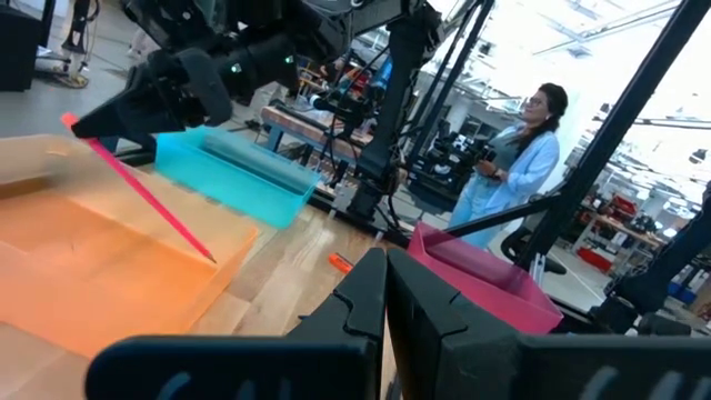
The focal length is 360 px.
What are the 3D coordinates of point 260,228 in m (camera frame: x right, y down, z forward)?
(-0.154, 0.039, 0.570)

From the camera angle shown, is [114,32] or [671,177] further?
[114,32]

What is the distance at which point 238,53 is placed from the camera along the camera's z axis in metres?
0.33

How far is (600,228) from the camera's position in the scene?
4.31 m

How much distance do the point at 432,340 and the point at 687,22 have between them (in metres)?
0.83

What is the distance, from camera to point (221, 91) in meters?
0.28

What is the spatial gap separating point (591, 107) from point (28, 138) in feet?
16.77

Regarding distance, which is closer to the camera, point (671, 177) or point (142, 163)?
point (142, 163)

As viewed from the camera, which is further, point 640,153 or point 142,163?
point 640,153

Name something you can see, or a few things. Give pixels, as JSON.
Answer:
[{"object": "long salmon-pink stick", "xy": [144, 190]}]

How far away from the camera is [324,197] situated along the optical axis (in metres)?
0.82

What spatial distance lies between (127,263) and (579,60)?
17.044 feet

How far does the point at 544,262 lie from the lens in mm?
757

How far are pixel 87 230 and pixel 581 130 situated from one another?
502.0 cm

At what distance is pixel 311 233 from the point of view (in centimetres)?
63.7

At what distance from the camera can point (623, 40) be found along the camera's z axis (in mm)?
4093

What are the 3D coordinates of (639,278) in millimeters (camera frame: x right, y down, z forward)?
(593, 157, 750)

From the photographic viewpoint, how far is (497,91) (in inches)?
181.11
